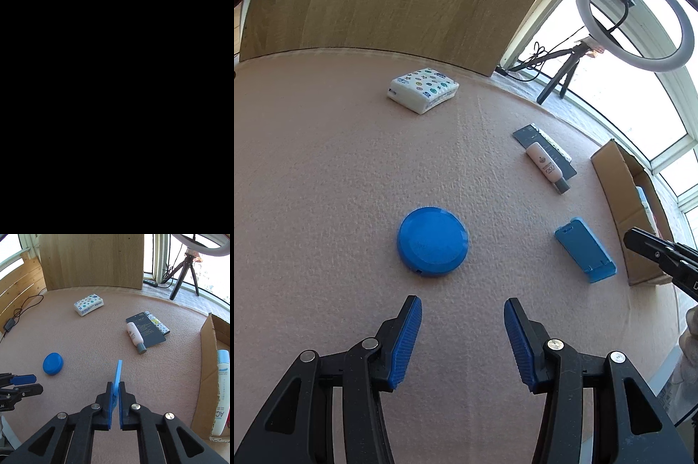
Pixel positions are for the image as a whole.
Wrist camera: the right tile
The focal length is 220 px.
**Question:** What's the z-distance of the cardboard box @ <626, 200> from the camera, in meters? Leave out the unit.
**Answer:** 0.280

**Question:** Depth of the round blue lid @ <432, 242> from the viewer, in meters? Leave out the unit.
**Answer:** 0.146

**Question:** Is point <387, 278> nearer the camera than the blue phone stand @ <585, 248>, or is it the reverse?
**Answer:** point <387, 278>

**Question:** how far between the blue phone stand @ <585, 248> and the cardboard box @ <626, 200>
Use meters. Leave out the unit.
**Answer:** 0.167

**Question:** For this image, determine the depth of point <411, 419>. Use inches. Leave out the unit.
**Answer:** 3.9

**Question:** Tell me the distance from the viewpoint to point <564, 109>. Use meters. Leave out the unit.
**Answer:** 0.452

